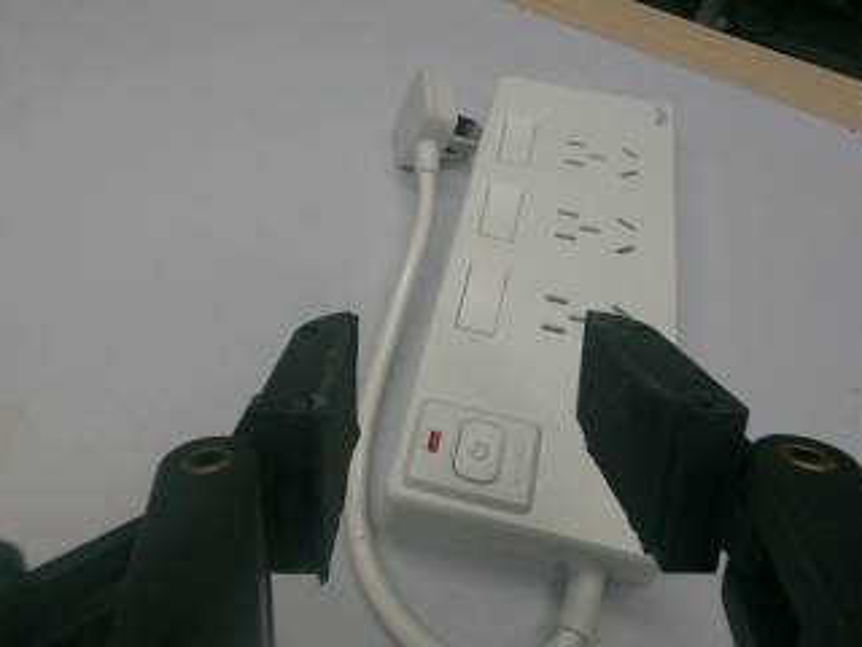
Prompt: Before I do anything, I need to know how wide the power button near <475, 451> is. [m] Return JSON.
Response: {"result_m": 0.013}

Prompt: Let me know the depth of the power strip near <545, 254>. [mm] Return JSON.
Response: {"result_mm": 221}

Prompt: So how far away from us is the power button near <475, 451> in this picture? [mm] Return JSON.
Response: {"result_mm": 174}

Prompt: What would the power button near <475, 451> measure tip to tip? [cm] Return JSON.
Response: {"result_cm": 1.8}

